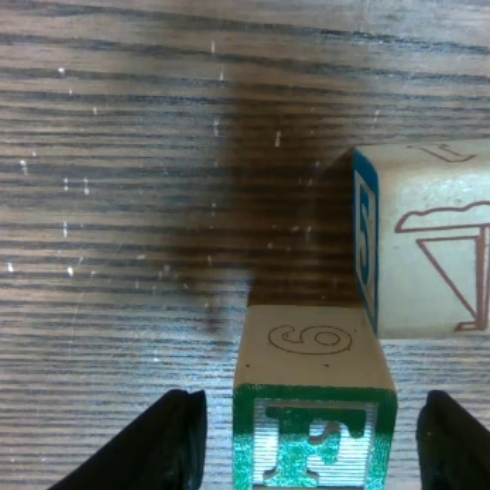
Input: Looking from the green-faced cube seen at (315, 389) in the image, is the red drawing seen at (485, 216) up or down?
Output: up
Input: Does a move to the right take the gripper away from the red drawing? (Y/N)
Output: N
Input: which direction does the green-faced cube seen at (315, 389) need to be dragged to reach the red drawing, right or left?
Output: right
